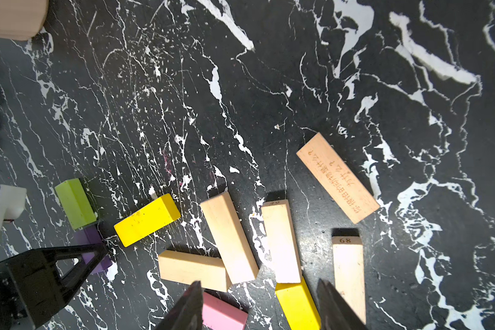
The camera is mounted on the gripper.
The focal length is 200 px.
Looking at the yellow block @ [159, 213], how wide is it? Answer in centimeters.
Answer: I'd estimate 2.9 cm.
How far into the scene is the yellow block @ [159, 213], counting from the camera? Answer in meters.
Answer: The camera is 0.229 m from the yellow block @ [159, 213].
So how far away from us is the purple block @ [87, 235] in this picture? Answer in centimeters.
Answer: Approximately 27.4 cm.
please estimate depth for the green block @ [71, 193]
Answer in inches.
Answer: Maybe 10.4 in.
